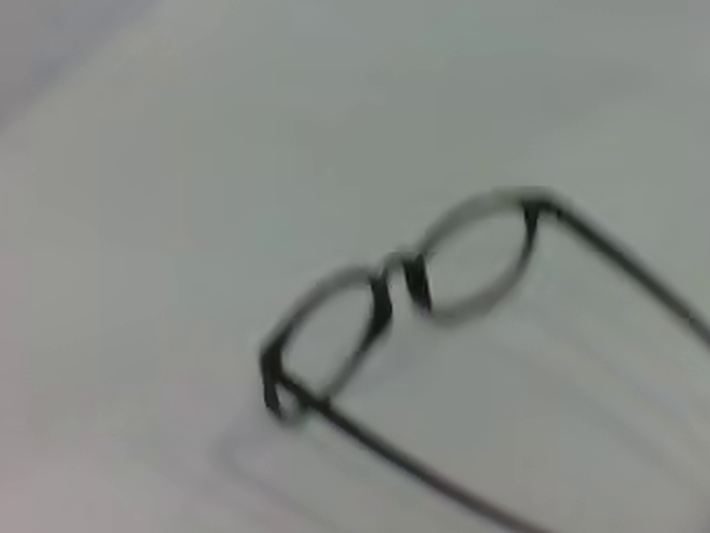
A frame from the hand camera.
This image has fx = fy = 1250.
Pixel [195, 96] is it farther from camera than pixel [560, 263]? yes
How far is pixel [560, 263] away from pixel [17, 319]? roughly 225 mm
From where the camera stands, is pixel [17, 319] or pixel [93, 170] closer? pixel [17, 319]
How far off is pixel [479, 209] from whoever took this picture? roughly 562 mm
